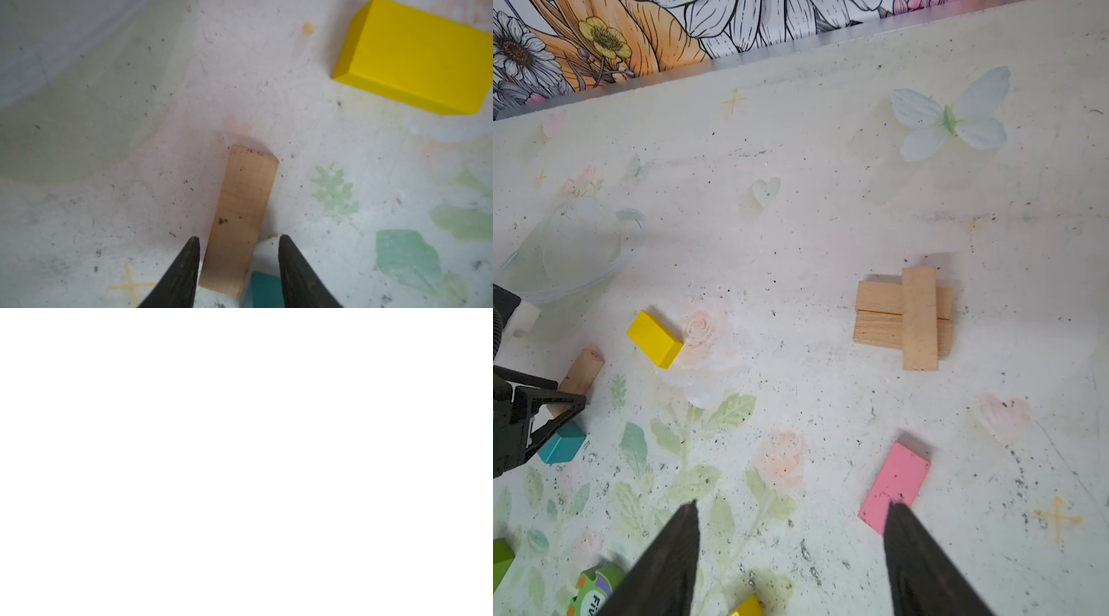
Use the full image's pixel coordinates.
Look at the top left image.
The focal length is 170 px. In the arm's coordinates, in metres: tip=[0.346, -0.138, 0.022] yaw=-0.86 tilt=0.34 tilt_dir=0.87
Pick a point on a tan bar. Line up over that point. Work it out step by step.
Tan bar: pixel (244, 213)
Spot straight below the gripper: (238, 248)
Gap right in the image ≈ 0.003 m
Gap up in the image ≈ 0.021 m
Image right, in the arm's axes = (cos(yaw), sin(yaw)) = (cos(-0.86), sin(-0.86)) = (0.652, -0.758)
Image up, in the arm's axes = (-sin(yaw), cos(yaw)) = (0.758, 0.652)
Move = gap right × image right + gap up × image up = 0.003 × (0.652, -0.758) + 0.021 × (0.758, 0.652) = (0.018, 0.011) m
New position = tip + move = (0.346, -0.138) + (0.018, 0.011) = (0.364, -0.127) m
Distance to move = √(0.018² + 0.011²) = 0.021 m
Already lined up (within 0.02 m)? 0.021 ≥ 0.02, so no
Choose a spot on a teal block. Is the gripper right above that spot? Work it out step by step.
Teal block: pixel (265, 289)
Spot straight below the gripper: (238, 248)
Gap right in the image ≈ 0.015 m
Gap up in the image ≈ -0.025 m
Image right, in the arm's axes = (cos(yaw), sin(yaw)) = (cos(-0.86), sin(-0.86)) = (0.652, -0.758)
Image up, in the arm's axes = (-sin(yaw), cos(yaw)) = (0.758, 0.652)
Move = gap right × image right + gap up × image up = 0.015 × (0.652, -0.758) + (-0.025) × (0.758, 0.652) = (-0.009, -0.028) m
New position = tip + move = (0.346, -0.138) + (-0.009, -0.028) = (0.337, -0.166) m
Distance to move = √((-0.009)² + (-0.028)²) = 0.029 m
Lined up (within 0.02 m)? 0.029 ≥ 0.02, so no
